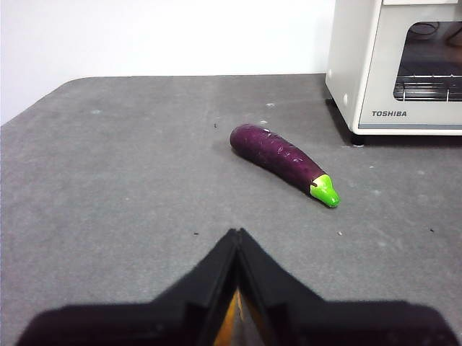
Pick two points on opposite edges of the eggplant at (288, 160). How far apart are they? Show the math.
Physical size ~ 3.8 cm
Opposite edges: (280, 176), (297, 147)
Size in pixels = sqrt((297 - 280)**2 + (176 - 147)**2) = 34 px
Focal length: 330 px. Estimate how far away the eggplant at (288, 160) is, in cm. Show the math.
Distance = focal length * physical size / size in pixels = 330 * 3.8 / 34 = 36.9 cm
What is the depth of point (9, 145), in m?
0.461
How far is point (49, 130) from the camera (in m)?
0.503
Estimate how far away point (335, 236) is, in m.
0.297
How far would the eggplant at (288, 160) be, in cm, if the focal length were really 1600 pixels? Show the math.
Distance = focal length * physical size / size in pixels = 1600 * 3.8 / 34 = 178.8 cm
